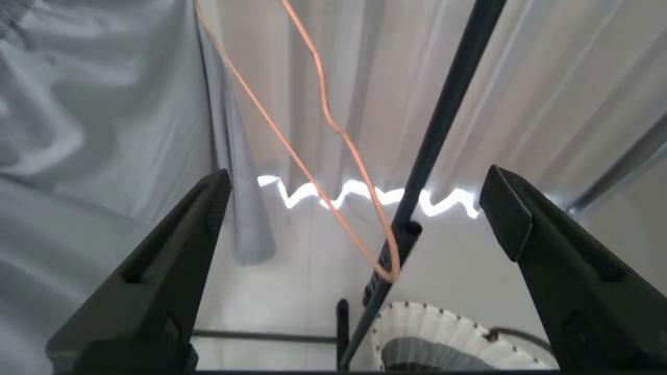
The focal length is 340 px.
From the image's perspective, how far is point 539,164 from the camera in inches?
49.37

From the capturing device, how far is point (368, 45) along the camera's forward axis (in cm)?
91.2

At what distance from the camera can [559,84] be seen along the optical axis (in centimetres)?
100.4

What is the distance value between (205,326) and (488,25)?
1.037 m

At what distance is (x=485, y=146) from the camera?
1166 mm

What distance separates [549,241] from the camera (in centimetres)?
12.6

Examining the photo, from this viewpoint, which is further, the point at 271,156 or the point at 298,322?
the point at 271,156

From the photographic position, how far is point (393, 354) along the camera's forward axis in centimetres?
77.3

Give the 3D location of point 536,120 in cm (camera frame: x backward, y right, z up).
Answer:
(-109.7, 68.4, 21.7)

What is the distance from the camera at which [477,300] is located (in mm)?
1139

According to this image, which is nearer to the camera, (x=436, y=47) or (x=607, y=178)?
(x=436, y=47)

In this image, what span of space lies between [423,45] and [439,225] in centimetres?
68.5

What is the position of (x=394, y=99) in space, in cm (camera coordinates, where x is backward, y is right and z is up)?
(-103.6, 20.2, 26.7)

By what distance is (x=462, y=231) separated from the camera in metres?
1.298

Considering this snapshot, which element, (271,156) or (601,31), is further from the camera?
(271,156)

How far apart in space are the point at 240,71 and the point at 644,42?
113.4cm

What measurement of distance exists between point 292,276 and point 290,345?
0.215m

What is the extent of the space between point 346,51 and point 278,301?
2.540 ft

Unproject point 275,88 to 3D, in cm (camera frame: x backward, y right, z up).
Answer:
(-101.6, -15.9, 29.6)

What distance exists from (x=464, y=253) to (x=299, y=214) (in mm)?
630

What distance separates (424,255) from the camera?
3.999 feet
